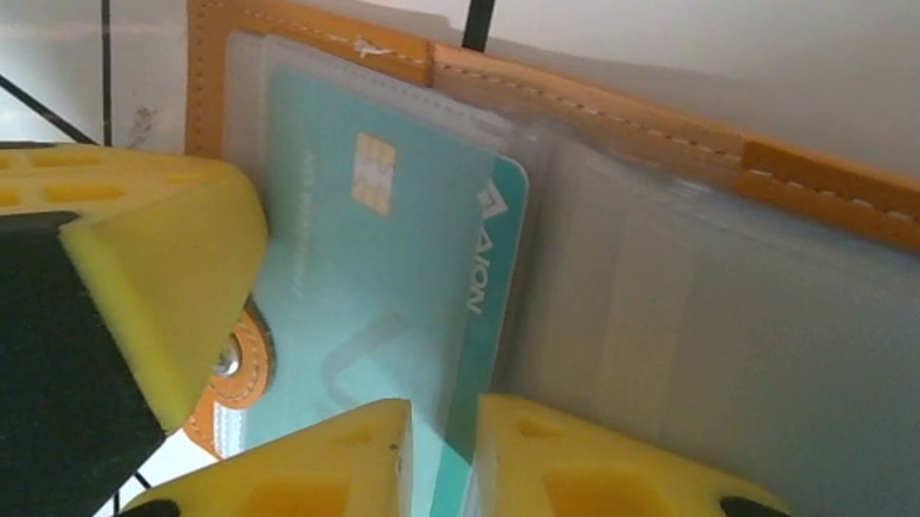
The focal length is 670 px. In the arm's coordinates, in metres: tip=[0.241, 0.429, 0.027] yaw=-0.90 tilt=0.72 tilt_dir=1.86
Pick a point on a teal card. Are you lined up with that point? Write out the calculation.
Teal card: at (382, 278)
Spot straight below the gripper: (468, 414)
Error right in the picture ≈ -0.017 m
Error up in the picture ≈ 0.017 m
Picture right, in the arm's axes = (cos(yaw), sin(yaw)) = (cos(-0.90), sin(-0.90)) = (0.622, -0.783)
Picture up, in the arm's axes = (-sin(yaw), cos(yaw)) = (0.783, 0.622)
Move = error right × picture right + error up × picture up = -0.017 × (0.622, -0.783) + 0.017 × (0.783, 0.622) = (0.003, 0.024) m
Target = tip + move = (0.241, 0.429) + (0.003, 0.024) = (0.244, 0.453) m
Distance to move = √(0.003² + 0.024²) = 0.024 m
Lined up (within 0.02 m)? 0.024 ≥ 0.02, so no
